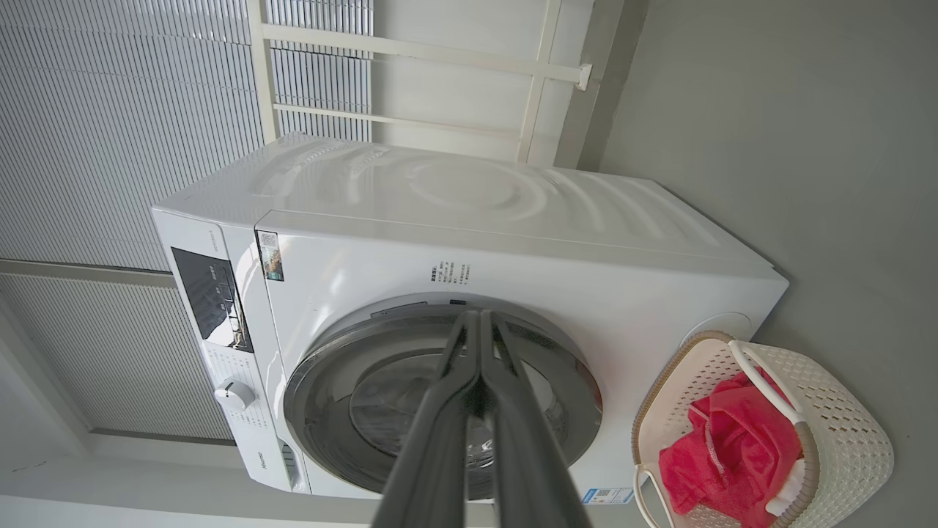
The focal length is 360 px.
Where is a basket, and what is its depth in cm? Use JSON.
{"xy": [845, 441], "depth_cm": 30.7}
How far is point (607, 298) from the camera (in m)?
0.442
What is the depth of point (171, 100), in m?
1.120
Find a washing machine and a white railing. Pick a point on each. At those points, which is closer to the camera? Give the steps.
Washing machine: pixel (343, 240), depth ≈ 40.0 cm
White railing: pixel (538, 68), depth ≈ 100.6 cm
Depths: 40.0 < 100.6
Closer to the camera: washing machine
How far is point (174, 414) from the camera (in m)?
1.921
